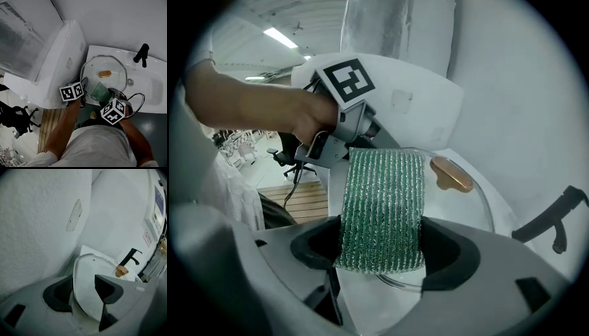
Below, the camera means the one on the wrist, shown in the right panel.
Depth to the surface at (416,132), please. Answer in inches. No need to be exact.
12in
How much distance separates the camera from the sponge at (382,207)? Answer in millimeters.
81mm
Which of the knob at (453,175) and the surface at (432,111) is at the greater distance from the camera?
the surface at (432,111)
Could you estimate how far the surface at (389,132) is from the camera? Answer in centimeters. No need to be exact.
27cm
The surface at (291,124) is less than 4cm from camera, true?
no
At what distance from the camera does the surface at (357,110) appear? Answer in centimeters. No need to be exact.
12cm
